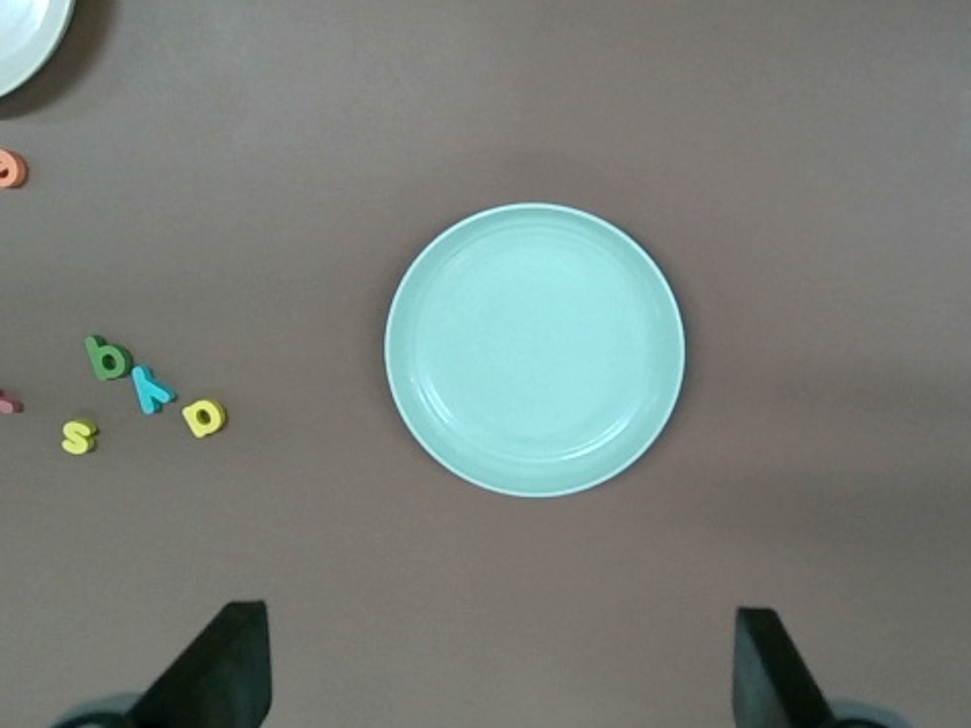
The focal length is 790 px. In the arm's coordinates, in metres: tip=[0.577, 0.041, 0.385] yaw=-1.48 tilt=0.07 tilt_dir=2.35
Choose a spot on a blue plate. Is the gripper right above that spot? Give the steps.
Blue plate: at (536, 328)
Going straight down, the gripper lands at: (572, 332)
Offset right in the image ≈ -0.024 m
Offset up in the image ≈ 0.003 m
Image right, in the arm's axes = (cos(yaw), sin(yaw)) = (cos(-1.48), sin(-1.48)) = (0.091, -0.996)
Image up, in the arm's axes = (-sin(yaw), cos(yaw)) = (0.996, 0.091)
Move = offset right · image right + offset up · image up = -0.024 · (0.091, -0.996) + 0.003 · (0.996, 0.091) = (0.001, 0.024) m
Goal = tip + move = (0.577, 0.041) + (0.001, 0.024) = (0.578, 0.065) m
Length of the move = √(0.001² + 0.024²) = 0.024 m
Lined up (within 0.02 m)? 0.024 ≥ 0.02, so no
